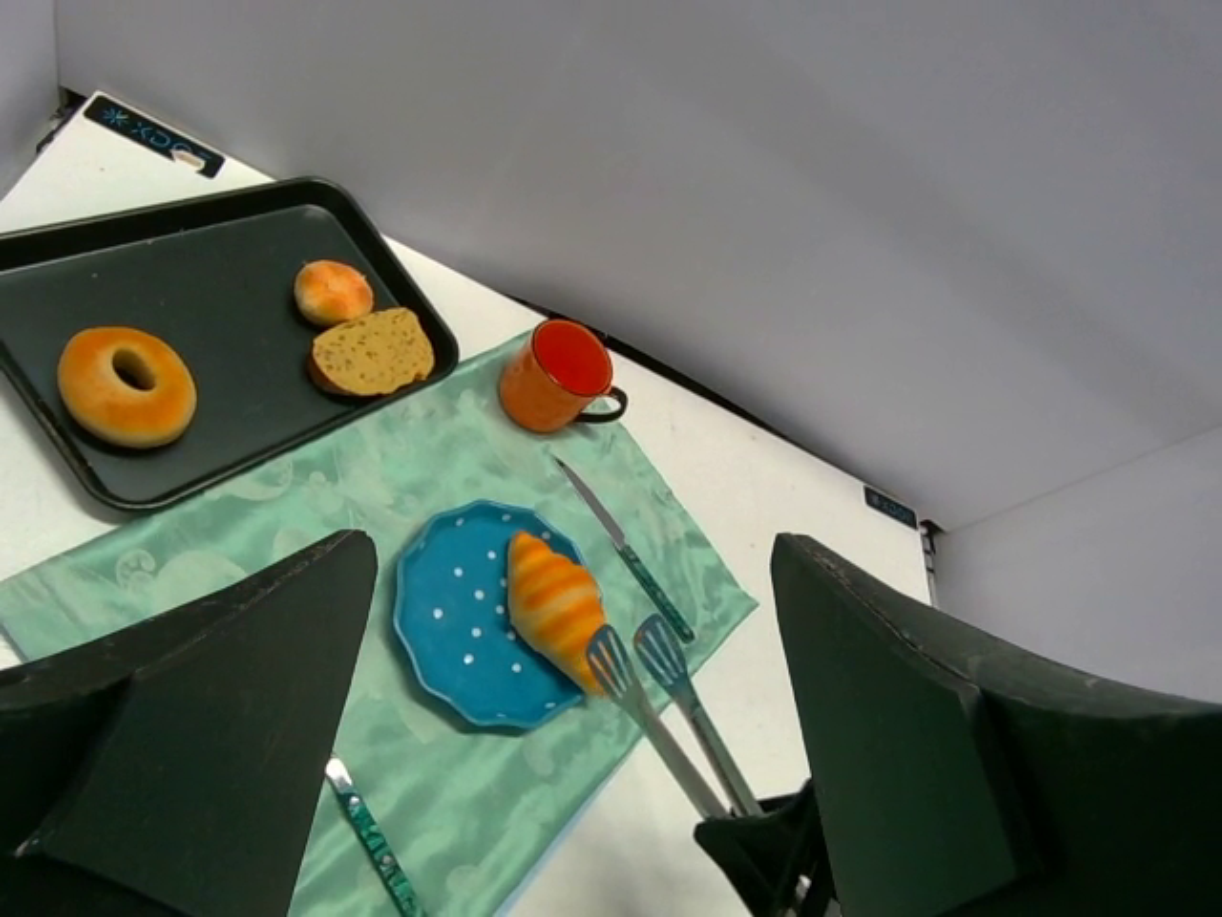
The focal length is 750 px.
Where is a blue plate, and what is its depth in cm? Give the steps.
Location: (468, 658)
Edge pixels: (487, 501), (487, 725)
Span in the image = 725 - 501 = 224 px
Real span ≈ 19.2 cm
Depth = focal length * real span / span in the image = 750 * 19.2 / 224 = 64.3 cm
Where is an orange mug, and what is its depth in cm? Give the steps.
Location: (558, 373)
Edge pixels: (501, 385), (610, 364)
Span in the image = sqrt((610 - 501)^2 + (385 - 364)^2) = 111 px
Real span ≈ 10.9 cm
Depth = focal length * real span / span in the image = 750 * 10.9 / 111 = 73.6 cm
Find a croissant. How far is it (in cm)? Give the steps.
Location: (558, 616)
Edge pixels: (510, 612), (602, 612)
Span in the image = 602 - 510 = 92 px
Real span ≈ 7.7 cm
Depth = focal length * real span / span in the image = 750 * 7.7 / 92 = 62.8 cm
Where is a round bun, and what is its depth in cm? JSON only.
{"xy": [125, 383], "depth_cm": 54.7}
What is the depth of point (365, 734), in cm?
55.0
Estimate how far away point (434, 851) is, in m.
0.54
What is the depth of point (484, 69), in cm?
64.2
